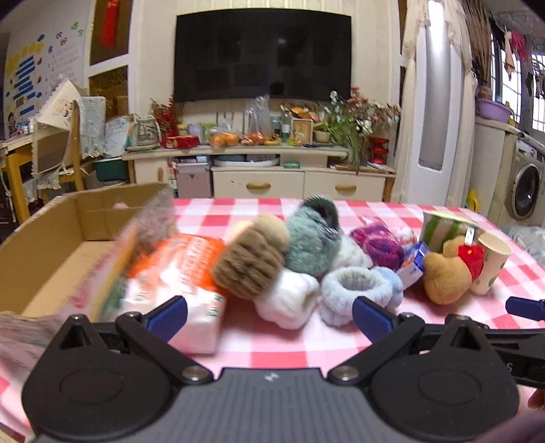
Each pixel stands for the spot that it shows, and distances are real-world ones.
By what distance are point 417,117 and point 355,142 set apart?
1.401 feet

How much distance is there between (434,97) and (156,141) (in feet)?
5.610

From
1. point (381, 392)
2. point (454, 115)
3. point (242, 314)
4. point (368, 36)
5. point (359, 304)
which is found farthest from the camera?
point (368, 36)

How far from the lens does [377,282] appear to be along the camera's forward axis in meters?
0.255

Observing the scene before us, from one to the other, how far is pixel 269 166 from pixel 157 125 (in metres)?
0.781

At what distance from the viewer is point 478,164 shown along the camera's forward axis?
139.3 centimetres

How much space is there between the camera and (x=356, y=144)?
1396 mm

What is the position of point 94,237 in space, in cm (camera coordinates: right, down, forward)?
(-32.4, -0.3, 38.7)

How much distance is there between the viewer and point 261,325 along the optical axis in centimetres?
26.0

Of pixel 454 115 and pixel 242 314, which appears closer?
pixel 242 314

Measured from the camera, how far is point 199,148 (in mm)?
1352

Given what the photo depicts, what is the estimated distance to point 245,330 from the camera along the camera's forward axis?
0.253 meters

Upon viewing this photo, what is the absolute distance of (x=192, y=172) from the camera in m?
1.376

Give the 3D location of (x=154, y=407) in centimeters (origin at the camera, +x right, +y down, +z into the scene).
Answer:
(-2.8, 4.0, 4.6)

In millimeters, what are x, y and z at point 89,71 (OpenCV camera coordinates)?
(-1388, -1275, 1237)

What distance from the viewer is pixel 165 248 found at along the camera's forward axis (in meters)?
0.245

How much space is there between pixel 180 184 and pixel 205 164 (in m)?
0.196

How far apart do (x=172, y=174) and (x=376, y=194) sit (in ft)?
4.084

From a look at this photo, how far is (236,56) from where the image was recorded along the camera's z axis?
1.283 metres

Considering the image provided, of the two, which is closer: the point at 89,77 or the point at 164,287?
the point at 164,287

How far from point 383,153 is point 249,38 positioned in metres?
1.161

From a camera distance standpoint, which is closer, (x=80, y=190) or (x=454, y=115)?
(x=454, y=115)

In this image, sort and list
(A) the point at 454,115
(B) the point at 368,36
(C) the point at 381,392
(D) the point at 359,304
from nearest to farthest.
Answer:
(C) the point at 381,392 → (D) the point at 359,304 → (A) the point at 454,115 → (B) the point at 368,36
